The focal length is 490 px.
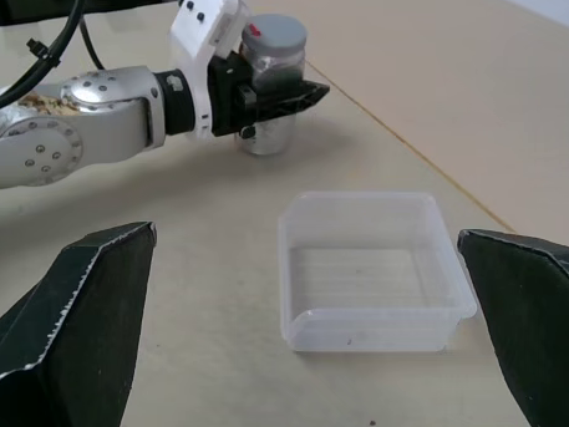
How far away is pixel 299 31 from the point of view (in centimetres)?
36.1

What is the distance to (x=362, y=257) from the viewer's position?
331 mm

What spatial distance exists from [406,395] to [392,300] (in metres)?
0.064

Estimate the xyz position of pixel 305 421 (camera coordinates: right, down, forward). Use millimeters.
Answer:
(10, 102, 246)

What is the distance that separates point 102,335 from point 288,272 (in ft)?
0.775

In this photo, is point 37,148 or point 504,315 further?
point 37,148

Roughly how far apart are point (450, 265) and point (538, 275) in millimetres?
228

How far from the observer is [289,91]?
14.44 inches

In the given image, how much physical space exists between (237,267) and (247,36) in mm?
163

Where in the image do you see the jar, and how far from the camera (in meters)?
(273,85), 0.358 meters

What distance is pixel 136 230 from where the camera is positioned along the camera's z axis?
9.0cm

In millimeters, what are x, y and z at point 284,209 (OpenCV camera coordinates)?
(0, -3, 361)

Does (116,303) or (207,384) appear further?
(207,384)

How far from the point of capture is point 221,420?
9.58 inches

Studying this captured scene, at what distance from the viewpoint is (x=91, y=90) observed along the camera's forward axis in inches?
12.07

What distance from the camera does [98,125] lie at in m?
0.308

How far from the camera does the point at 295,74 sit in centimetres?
36.7

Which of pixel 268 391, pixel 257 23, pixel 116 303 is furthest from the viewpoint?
pixel 257 23
